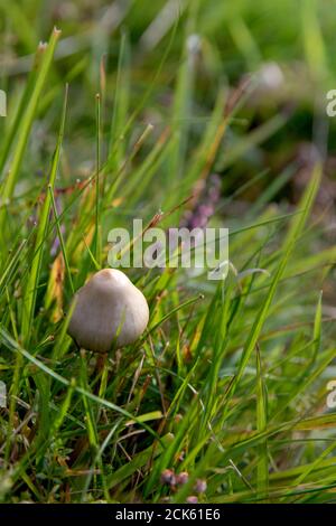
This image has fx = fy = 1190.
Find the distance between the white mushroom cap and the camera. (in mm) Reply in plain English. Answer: Its depth is about 364mm.
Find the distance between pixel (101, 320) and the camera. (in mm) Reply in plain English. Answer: Its depth is about 363mm.
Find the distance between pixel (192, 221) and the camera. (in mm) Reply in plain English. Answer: Its depth is about 477mm.
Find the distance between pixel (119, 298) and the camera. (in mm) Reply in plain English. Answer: Its depth is about 365mm.
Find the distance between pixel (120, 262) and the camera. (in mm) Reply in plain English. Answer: Its depth is about 423mm.
